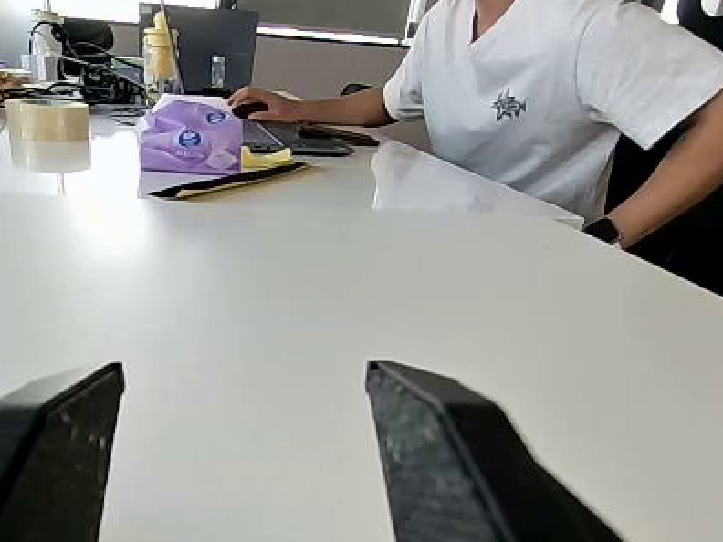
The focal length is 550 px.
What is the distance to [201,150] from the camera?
1.977 ft

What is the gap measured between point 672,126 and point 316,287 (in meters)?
0.659

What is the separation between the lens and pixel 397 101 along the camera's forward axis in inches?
43.15

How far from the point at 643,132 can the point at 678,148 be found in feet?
0.152

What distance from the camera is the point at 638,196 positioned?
839 mm

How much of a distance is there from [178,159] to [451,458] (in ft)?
1.942

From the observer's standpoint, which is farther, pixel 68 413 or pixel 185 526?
pixel 185 526

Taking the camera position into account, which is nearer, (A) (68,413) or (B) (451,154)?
(A) (68,413)

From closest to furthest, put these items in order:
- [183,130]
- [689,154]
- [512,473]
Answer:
[512,473]
[183,130]
[689,154]

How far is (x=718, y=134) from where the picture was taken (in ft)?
2.604

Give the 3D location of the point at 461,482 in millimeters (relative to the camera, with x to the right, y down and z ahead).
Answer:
(12, 25, 65)

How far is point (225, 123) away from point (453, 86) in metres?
0.504

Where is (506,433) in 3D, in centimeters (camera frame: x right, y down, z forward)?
(1.8, 2.0, 7.0)

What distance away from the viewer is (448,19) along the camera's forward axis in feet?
3.306

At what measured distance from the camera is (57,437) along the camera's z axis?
65 mm

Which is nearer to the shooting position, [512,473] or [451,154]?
[512,473]

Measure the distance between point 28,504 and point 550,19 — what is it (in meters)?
0.967

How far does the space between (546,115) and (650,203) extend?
0.199m

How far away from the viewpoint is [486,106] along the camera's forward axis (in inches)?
37.76

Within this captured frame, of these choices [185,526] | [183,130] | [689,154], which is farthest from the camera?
[689,154]

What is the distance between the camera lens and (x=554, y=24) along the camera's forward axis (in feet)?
2.931

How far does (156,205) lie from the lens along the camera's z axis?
465 mm

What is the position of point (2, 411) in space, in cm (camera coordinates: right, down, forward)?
(-4.6, 1.8, 6.4)
